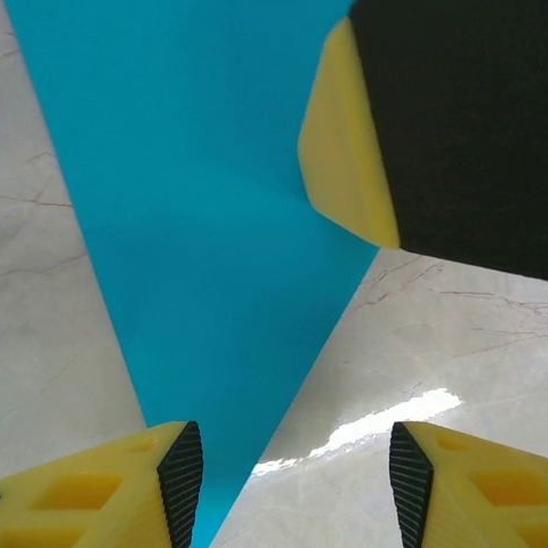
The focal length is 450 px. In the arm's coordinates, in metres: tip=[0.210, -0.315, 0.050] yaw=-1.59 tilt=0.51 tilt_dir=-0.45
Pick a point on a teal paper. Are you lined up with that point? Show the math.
Teal paper: at (172, 99)
Going straight down, the gripper lands at: (267, 402)
Gap right in the image ≈ -0.026 m
Gap up in the image ≈ 0.082 m
Image right, in the arm's axes = (cos(yaw), sin(yaw)) = (cos(-1.59), sin(-1.59)) = (-0.019, -1.000)
Image up, in the arm's axes = (-sin(yaw), cos(yaw)) = (1.000, -0.019)
Move = gap right * image right + gap up * image up = -0.026 * (-0.019, -1.000) + 0.082 * (1.000, -0.019) = (0.082, 0.024) m
Target = tip + move = (0.210, -0.315) + (0.082, 0.024) = (0.292, -0.291) m
Length of the move = sqrt(0.082^2 + 0.024^2) = 0.085 m
Lined up (within 0.02 m)? 0.085 >= 0.02, so no
